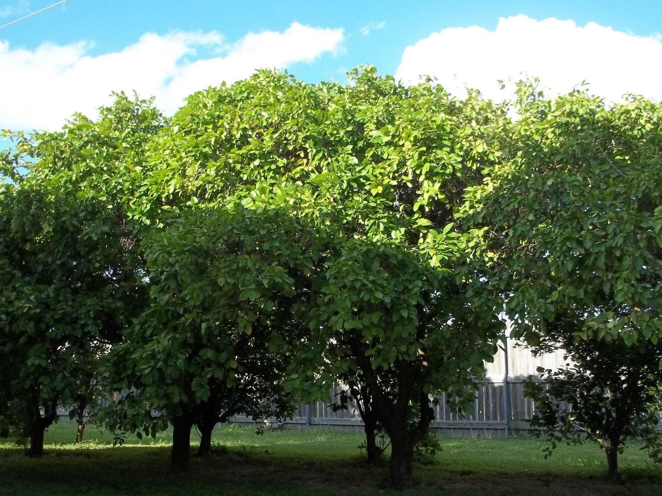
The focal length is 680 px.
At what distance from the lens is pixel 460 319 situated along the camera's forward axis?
697 centimetres

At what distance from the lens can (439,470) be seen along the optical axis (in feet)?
35.8

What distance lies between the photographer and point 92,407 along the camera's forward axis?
43.2ft

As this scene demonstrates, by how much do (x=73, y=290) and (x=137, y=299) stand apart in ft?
2.61

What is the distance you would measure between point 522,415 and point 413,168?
1079 centimetres

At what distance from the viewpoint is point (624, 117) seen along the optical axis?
274 inches

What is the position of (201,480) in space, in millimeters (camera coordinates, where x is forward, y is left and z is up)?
(9977, 1889, -3410)

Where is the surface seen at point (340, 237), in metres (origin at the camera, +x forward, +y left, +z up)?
(6.77, -0.10, 0.11)

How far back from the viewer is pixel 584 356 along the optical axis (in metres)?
9.17

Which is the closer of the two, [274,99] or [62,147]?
[274,99]

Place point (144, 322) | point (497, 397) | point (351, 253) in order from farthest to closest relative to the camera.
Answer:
point (497, 397) > point (144, 322) > point (351, 253)

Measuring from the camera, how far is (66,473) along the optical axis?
10.7 m

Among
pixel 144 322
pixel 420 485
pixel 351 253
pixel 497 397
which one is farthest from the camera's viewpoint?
pixel 497 397

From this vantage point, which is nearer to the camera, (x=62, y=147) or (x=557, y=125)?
(x=557, y=125)

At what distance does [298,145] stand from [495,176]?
2.21 m

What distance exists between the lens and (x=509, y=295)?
680cm

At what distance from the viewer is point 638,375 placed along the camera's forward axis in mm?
8857

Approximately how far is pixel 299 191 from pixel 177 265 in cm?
142

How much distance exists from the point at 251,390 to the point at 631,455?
7.35 metres

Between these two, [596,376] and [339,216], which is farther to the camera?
[596,376]

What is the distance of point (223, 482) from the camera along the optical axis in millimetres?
9788

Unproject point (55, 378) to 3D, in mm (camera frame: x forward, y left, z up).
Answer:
(7788, 3147, -1495)

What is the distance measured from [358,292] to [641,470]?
637 centimetres
